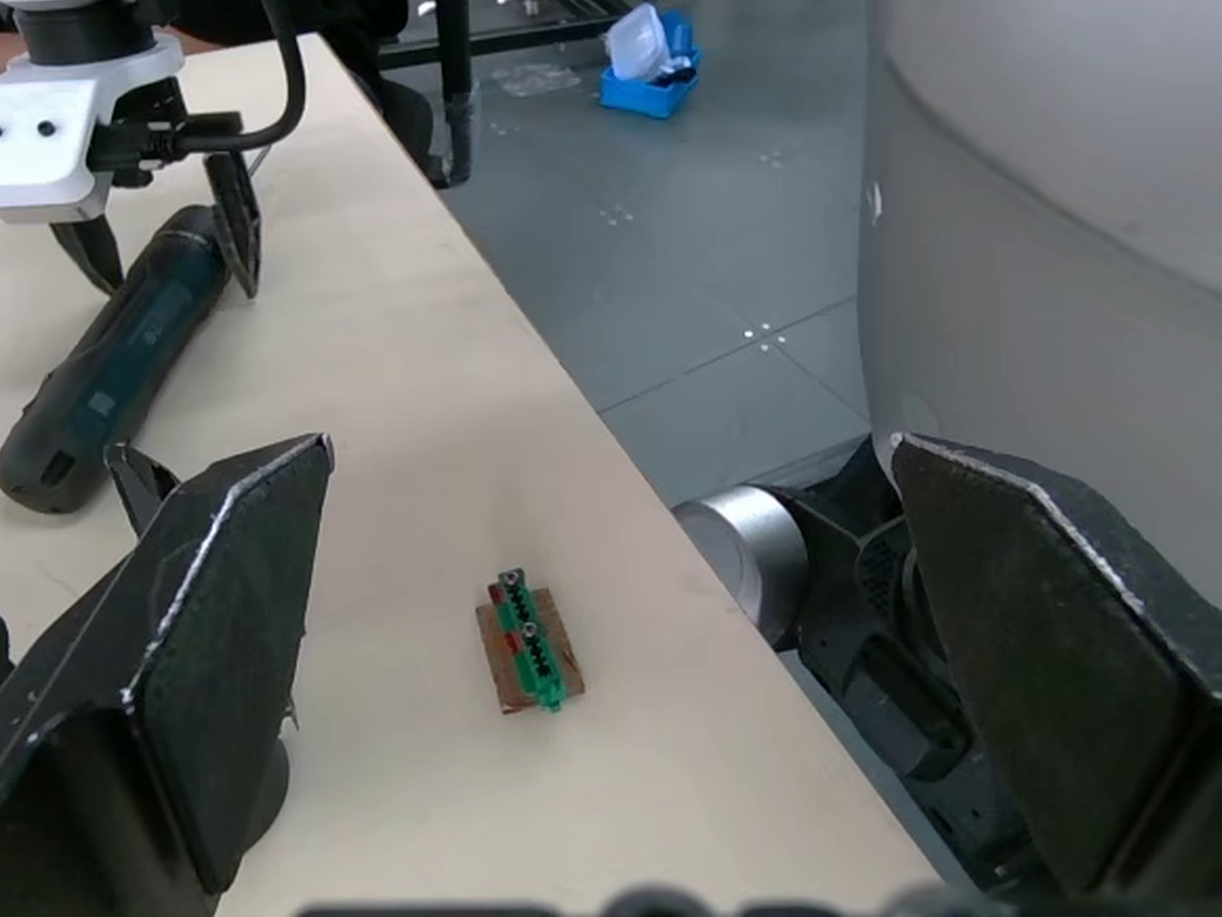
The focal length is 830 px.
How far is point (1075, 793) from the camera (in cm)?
6.9
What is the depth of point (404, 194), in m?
0.48
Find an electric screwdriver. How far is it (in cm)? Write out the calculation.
Location: (93, 402)
Edges: (85, 335), (159, 386)
Size in the image = √((159 − 85)² + (386 − 335)²) = 90 px
Actual size ≈ 3.6 cm
Distance from the camera = focal length × actual size ÷ size in the image = 830 × 3.6 ÷ 90 = 33.2 cm
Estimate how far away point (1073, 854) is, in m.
0.07
